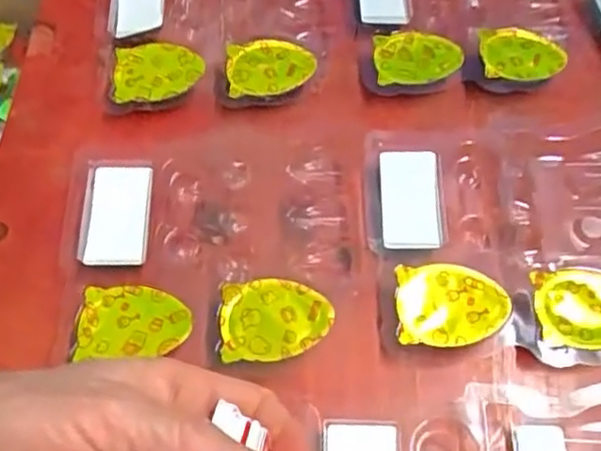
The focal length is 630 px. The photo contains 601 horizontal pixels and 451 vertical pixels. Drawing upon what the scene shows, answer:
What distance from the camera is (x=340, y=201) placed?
0.344m

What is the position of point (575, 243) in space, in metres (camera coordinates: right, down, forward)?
(0.144, 0.009, 0.334)

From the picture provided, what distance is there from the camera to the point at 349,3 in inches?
16.28

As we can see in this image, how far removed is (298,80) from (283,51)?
2.3 centimetres

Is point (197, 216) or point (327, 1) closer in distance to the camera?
point (197, 216)

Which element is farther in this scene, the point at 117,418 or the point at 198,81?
the point at 198,81

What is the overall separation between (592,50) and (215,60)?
22.9 cm

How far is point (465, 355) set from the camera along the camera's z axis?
0.960ft

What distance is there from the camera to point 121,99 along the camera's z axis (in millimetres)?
359

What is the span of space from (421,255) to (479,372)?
0.063 m

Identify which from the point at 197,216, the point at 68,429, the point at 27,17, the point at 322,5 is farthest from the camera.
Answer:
the point at 27,17

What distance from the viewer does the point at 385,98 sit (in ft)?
1.194

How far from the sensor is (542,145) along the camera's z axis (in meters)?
0.352

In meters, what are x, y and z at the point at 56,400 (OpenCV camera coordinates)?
(-0.077, 0.055, 0.201)

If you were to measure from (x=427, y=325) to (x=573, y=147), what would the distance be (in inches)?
5.60

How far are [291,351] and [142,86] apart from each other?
17.6cm

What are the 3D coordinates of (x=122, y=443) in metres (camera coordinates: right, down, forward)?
(-0.056, 0.069, 0.201)

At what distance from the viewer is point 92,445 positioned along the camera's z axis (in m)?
0.197

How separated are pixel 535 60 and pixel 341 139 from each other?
0.131 meters

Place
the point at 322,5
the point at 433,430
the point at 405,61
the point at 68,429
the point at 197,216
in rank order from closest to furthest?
the point at 68,429
the point at 433,430
the point at 197,216
the point at 405,61
the point at 322,5

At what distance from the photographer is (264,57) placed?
36.9cm

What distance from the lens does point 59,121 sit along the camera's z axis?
363 millimetres
